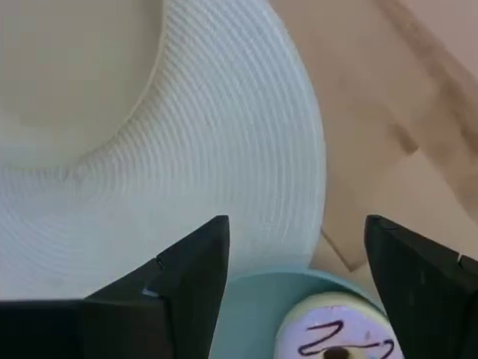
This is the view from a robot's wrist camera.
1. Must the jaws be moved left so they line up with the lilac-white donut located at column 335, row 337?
No
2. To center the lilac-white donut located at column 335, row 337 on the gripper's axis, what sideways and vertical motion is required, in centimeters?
Right: 3 cm / down: 11 cm
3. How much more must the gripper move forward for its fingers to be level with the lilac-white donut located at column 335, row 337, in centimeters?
6 cm
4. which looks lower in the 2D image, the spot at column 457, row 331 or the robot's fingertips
The spot at column 457, row 331
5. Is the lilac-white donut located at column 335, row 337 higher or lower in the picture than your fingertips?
Lower
